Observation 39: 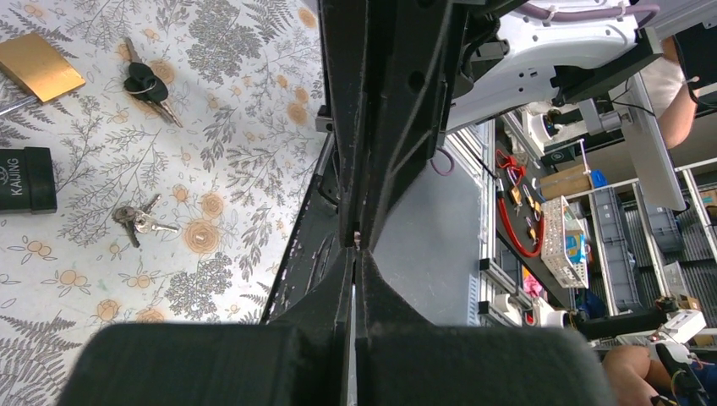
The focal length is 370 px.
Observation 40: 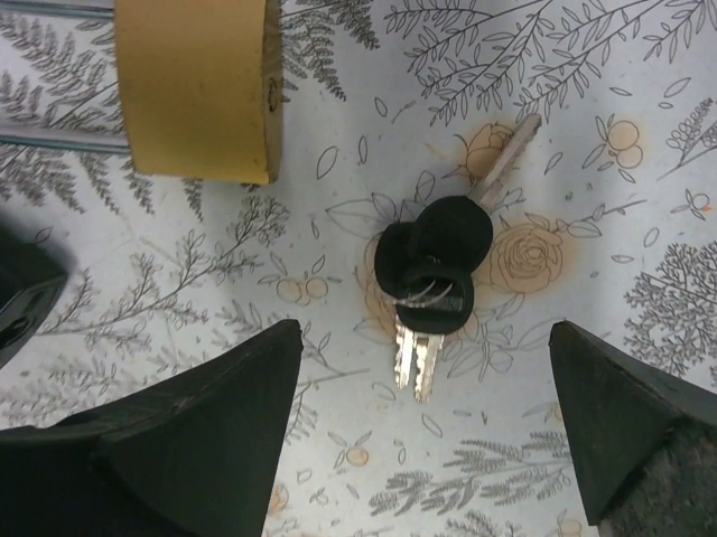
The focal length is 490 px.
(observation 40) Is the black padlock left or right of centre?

left

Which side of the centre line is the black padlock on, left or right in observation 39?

left

